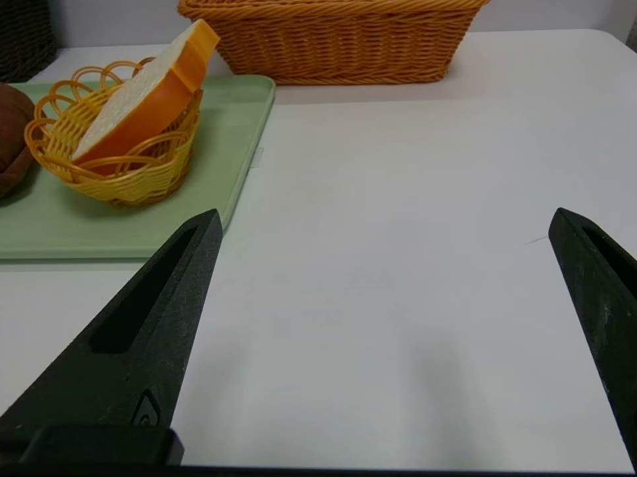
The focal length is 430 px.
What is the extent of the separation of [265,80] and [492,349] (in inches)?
13.92

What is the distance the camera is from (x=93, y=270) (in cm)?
27.6

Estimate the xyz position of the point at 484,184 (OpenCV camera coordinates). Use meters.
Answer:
(0.120, -0.039, 0.303)

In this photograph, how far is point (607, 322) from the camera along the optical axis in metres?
0.086

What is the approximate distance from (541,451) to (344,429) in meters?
0.082

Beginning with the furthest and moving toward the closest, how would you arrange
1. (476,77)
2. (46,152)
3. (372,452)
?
1. (476,77)
2. (46,152)
3. (372,452)

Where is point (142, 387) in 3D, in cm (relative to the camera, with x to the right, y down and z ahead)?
(-3.0, 2.5, 7.4)

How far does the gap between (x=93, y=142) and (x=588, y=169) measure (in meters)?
0.344

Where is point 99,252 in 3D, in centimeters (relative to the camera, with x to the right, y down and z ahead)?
(-13.9, 0.9, 28.3)

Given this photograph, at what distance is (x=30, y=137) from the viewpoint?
1.041 ft

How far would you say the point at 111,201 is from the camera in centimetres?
31.3

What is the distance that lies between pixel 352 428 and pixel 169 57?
0.886 feet

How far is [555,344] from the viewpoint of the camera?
20.4cm

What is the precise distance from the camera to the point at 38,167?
0.371 m

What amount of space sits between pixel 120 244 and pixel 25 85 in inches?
12.70

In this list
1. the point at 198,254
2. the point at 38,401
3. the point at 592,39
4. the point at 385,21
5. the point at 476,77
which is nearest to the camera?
the point at 38,401

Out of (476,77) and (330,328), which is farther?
(476,77)

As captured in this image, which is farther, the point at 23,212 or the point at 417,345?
the point at 23,212

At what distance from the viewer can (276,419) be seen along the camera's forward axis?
0.632 ft

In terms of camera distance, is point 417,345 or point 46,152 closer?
point 417,345

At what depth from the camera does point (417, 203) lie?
0.294m

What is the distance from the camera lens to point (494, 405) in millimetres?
185

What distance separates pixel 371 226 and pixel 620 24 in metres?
0.515
